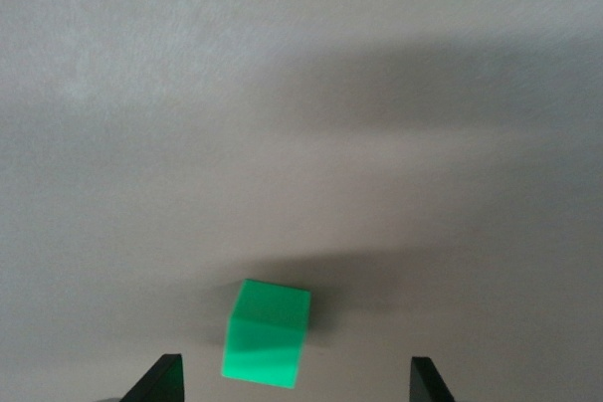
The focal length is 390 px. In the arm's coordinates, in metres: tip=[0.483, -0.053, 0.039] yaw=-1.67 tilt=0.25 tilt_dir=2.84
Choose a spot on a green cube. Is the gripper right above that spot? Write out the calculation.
Green cube: pixel (267, 333)
Going straight down, the gripper lands at: (299, 368)
Gap right in the image ≈ -0.014 m
Gap up in the image ≈ 0.017 m
Image right, in the arm's axes = (cos(yaw), sin(yaw)) = (cos(-1.67), sin(-1.67)) = (-0.099, -0.995)
Image up, in the arm's axes = (-sin(yaw), cos(yaw)) = (0.995, -0.099)
Move = gap right × image right + gap up × image up = -0.014 × (-0.099, -0.995) + 0.017 × (0.995, -0.099) = (0.018, 0.012) m
Target = tip + move = (0.483, -0.053) + (0.018, 0.012) = (0.501, -0.041) m
Length of the move = √(0.018² + 0.012²) = 0.022 m
Lined up (within 0.02 m)? 0.022 ≥ 0.02, so no
